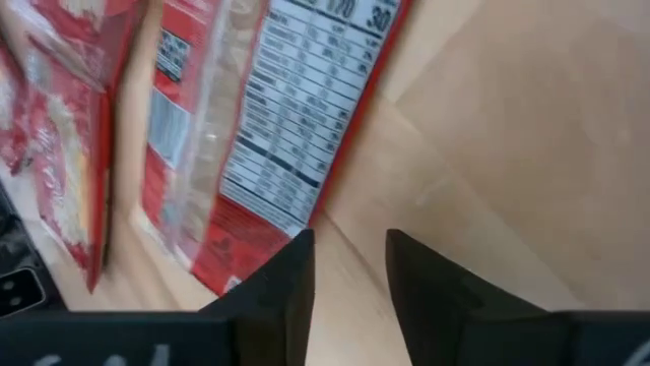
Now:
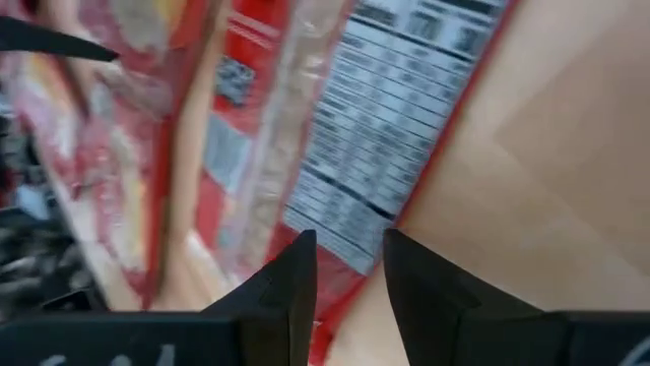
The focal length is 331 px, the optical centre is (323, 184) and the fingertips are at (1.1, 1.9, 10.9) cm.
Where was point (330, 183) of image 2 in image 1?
[263, 154]
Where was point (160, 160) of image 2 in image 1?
[103, 130]
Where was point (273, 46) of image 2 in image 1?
[207, 20]
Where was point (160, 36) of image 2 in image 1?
[98, 1]
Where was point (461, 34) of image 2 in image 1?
[372, 11]
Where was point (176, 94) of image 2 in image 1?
[115, 63]
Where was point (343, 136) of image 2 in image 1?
[273, 109]
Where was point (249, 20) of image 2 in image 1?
out of view
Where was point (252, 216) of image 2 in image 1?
[193, 188]
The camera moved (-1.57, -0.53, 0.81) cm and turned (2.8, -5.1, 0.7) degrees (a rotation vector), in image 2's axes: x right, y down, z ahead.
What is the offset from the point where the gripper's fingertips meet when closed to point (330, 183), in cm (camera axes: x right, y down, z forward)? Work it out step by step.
In image 1: (263, 154)
Lens distortion: small
Corrected for the turn = (263, 154) rotated by (-2.8, 5.1, -0.7) degrees = (293, 171)
Shift in x = 293 - 330 = -37 px
Pixels from centre = 293 - 323 = -30 px
Depth = (focal length * move right - pixels from centre * move ahead) / shift = (331 * (-1.57) - (-30) * 0.81) / (-37) = (-519.67 - (-24.3)) / (-37) = -495.37 / (-37) = 13.4 cm
Right of the camera = (x - centre x) * depth / focal length = (330 - 323) * 13.4 / 331 = 0.3 cm
Down from the camera = (y - centre y) * depth / focal length = (183 - 184) * 13.4 / 331 = 0.0 cm
Offset = (right, down, depth) - fingertips = (0.3, 0.0, 13.4) - (1.1, 1.9, 10.9) = (-0.8, -1.9, 2.5) cm
Would closing now pinch that exact spot? no
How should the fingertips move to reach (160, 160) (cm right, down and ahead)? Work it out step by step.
In image 1: (103, 130)
Lens distortion: small, but the parallax is too slight for a reliable depth
Estimated depth ≈ 20.2 cm
Right of the camera = (x - centre x) * depth / focal length = (160 - 323) * 20.2 / 331 = -9.9 cm
Down from the camera = (y - centre y) * depth / focal length = (160 - 184) * 20.2 / 331 = -1.5 cm
Offset = (right, down, depth) - fingertips = (-9.9, -1.5, 20.2) - (1.1, 1.9, 10.9) = (-11.0, -3.4, 9.3) cm
Would closing now pinch that exact spot? no
